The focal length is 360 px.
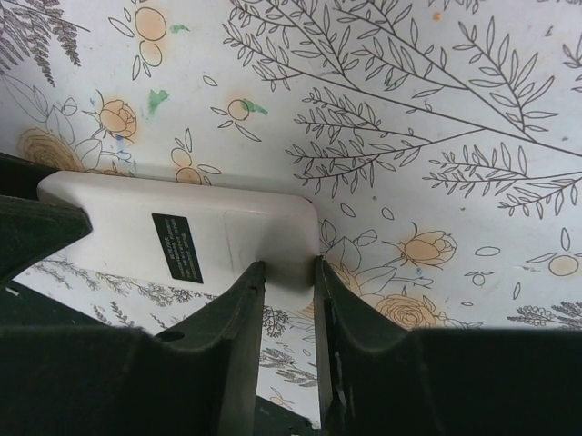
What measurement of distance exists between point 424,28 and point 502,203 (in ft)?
0.209

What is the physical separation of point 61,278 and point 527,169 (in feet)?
0.851

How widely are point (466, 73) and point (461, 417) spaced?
10.5 cm

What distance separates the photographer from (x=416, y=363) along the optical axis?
0.034 meters

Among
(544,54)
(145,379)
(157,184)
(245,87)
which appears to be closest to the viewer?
(145,379)

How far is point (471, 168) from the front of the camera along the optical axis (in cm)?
12.0

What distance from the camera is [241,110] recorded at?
5.27 inches

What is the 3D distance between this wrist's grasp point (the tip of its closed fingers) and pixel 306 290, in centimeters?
1.3

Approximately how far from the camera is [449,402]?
0.030 metres

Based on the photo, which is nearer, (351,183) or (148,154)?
(351,183)

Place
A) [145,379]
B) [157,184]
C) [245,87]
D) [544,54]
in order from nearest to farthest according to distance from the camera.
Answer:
[145,379] → [544,54] → [245,87] → [157,184]

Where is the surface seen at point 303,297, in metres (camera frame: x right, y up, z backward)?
(0.005, -0.033, -0.156)

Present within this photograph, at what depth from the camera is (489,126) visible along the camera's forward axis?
112mm

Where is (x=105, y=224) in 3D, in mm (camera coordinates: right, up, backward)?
(-84, -1, -162)

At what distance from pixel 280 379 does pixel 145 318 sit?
0.092 meters

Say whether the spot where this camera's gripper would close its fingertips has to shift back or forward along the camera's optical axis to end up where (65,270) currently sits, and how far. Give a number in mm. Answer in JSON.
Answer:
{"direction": "forward", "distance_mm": 75}

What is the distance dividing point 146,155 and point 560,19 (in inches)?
5.97

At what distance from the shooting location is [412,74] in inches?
4.36

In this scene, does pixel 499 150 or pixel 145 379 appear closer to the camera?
pixel 145 379

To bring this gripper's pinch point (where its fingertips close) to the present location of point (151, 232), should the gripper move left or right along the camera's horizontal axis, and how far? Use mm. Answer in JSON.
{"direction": "left", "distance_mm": 60}

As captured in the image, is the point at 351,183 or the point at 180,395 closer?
the point at 180,395

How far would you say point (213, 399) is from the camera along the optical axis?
0.058m

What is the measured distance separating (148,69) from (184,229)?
0.210ft

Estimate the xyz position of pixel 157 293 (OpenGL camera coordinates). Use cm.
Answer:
(-7.8, -4.2, -20.7)

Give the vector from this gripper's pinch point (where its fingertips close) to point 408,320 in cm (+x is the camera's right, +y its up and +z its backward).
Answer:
(5.5, -2.5, -1.2)

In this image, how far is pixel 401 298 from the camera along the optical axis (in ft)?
0.514

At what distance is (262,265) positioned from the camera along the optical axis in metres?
0.136
